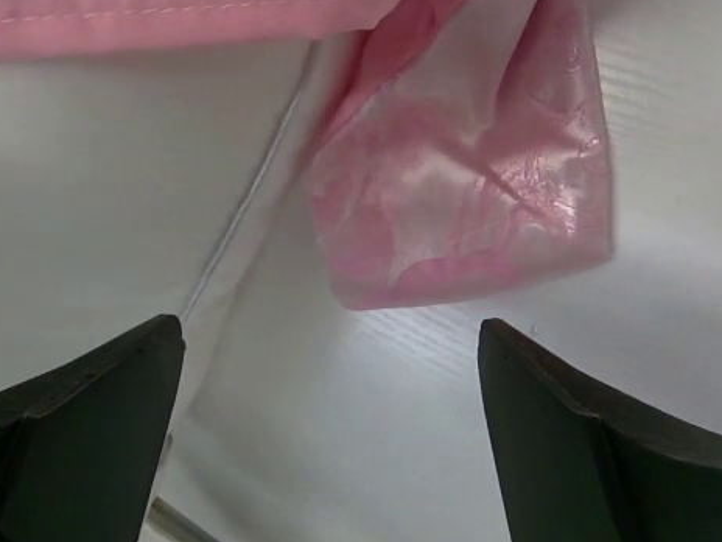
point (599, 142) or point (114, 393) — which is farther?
point (599, 142)

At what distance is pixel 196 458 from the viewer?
338mm

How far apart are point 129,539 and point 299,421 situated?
0.608 feet

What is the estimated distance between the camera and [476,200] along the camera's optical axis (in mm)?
231

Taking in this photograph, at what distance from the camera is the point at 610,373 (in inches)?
9.16

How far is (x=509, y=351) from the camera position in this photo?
12.1 centimetres

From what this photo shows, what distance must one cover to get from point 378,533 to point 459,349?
0.108m

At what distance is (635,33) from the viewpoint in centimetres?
20.1

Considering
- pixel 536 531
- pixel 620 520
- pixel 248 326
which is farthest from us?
pixel 248 326

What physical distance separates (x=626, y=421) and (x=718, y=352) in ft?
0.518

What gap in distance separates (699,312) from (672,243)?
26 mm

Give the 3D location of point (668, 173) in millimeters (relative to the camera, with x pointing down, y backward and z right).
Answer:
(-33, -207, 105)

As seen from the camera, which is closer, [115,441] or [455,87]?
[115,441]

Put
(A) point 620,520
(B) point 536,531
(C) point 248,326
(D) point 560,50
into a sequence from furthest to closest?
(C) point 248,326
(D) point 560,50
(B) point 536,531
(A) point 620,520

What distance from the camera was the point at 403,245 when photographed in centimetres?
24.8

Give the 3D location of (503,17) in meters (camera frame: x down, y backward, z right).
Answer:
(-0.081, -0.193, 0.046)

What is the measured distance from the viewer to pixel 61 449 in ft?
0.292

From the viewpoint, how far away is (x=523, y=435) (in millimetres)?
112

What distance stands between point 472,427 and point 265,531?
0.140 m

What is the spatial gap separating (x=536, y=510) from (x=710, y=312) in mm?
145

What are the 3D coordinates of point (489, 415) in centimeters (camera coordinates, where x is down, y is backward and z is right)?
(3.3, -13.9, 2.9)

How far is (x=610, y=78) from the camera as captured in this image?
0.207 meters

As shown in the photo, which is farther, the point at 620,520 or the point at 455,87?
the point at 455,87
